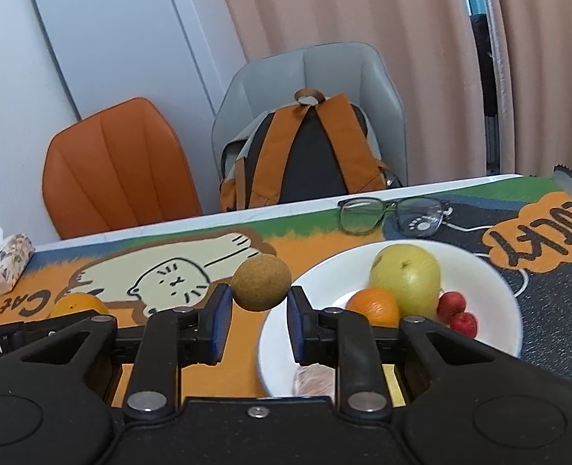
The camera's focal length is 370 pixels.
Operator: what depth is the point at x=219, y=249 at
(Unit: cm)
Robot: 49.6 centimetres.
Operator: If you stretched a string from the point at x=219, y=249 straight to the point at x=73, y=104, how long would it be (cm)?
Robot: 103.3 centimetres.
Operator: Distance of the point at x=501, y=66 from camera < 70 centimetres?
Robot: No.
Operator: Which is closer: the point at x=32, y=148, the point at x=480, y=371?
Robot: The point at x=480, y=371.
